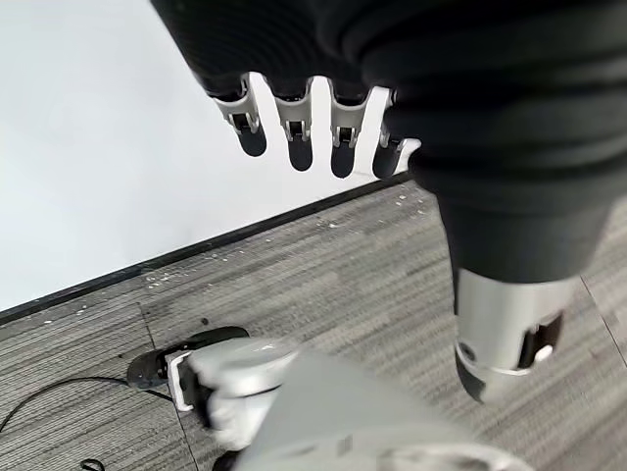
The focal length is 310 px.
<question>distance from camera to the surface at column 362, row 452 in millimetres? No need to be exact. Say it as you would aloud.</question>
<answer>one hundred fifty millimetres</answer>
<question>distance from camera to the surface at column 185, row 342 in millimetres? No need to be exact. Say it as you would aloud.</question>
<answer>five hundred seventy-five millimetres</answer>
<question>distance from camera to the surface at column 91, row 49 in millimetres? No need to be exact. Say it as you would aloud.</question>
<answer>one hundred seventy-six millimetres</answer>
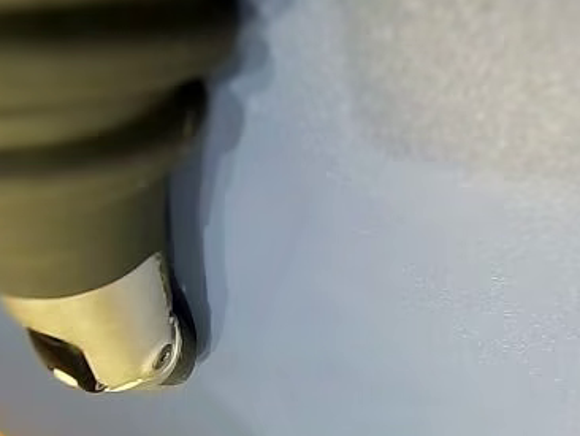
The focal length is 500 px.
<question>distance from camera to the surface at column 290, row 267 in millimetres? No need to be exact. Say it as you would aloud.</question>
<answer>ninety-nine millimetres</answer>
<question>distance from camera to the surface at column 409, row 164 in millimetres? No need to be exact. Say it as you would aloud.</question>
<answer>seventy-five millimetres</answer>
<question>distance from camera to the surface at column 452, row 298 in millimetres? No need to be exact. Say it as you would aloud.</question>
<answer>eighty-two millimetres</answer>
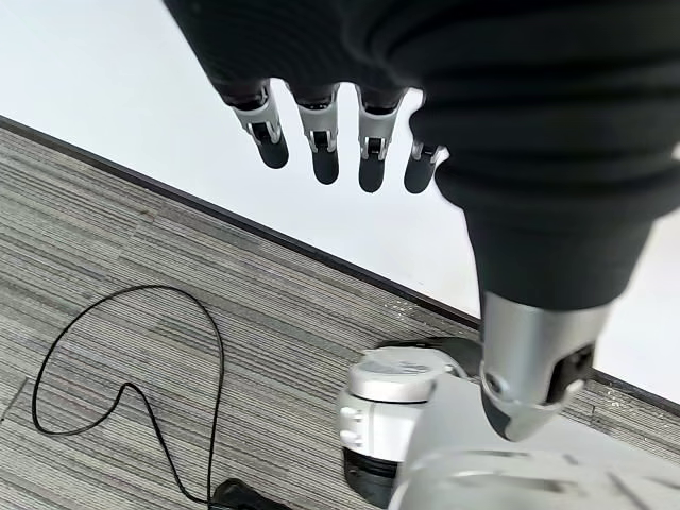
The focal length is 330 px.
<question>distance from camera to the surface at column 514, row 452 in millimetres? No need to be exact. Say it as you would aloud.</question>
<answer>one hundred forty millimetres</answer>
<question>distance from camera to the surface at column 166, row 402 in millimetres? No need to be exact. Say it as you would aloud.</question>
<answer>five hundred fifty millimetres</answer>
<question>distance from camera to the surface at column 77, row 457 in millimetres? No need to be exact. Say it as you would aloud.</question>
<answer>five hundred fourteen millimetres</answer>
